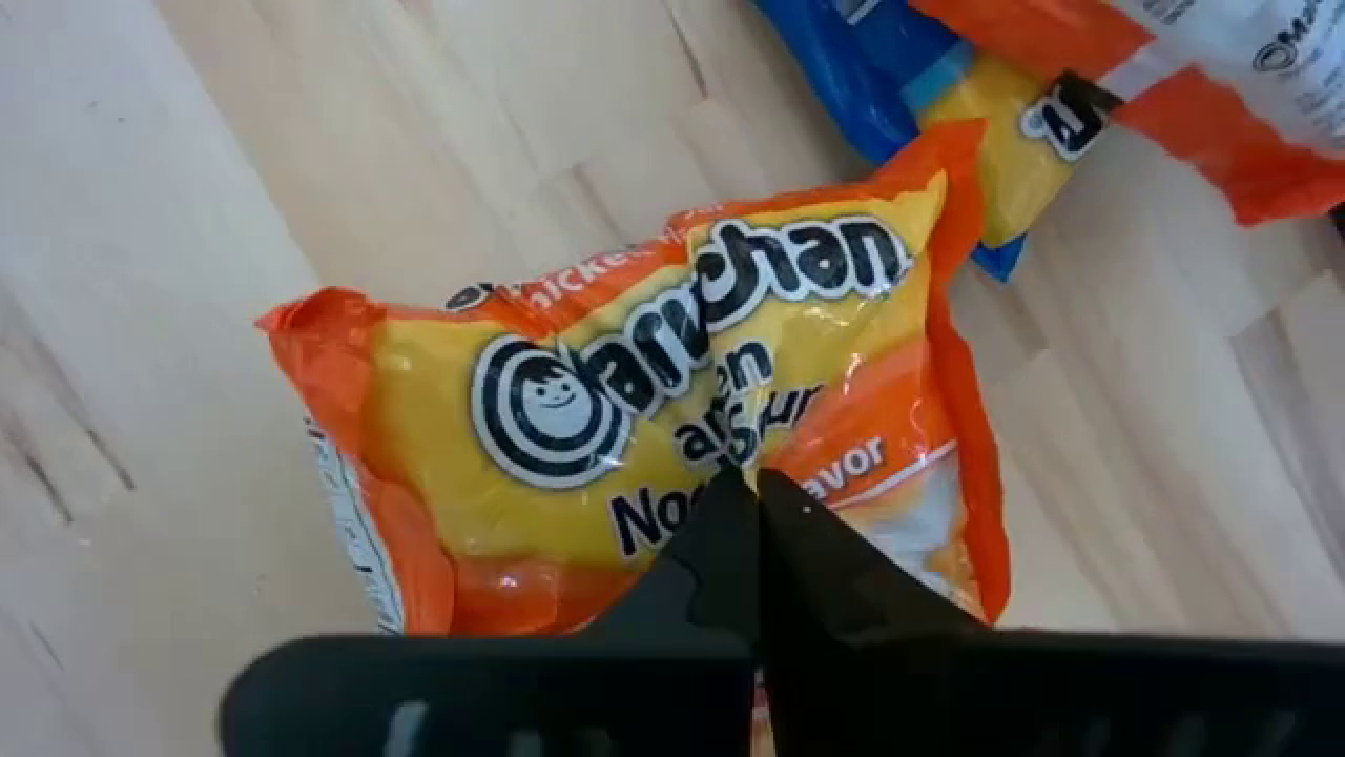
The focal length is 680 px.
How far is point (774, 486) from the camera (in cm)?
9.6
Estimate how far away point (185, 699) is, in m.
0.12
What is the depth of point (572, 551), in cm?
9.8
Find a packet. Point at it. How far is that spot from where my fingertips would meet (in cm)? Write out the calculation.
Where the fingertips would meet: pixel (749, 494), depth ≈ 10.9 cm
Packet: pixel (534, 413), depth ≈ 9.6 cm
Forward = object depth - fingertip depth = 9.6 - 10.9 = -1.3 cm
Right of the fingertips ≈ -3.1 cm
Down from the fingertips ≈ -1.4 cm
Distance = sqrt(forward^2 + right^2 + down^2) = sqrt((-1.3)^2 + (-3.1)^2 + (-1.4)^2) = 3.6 cm
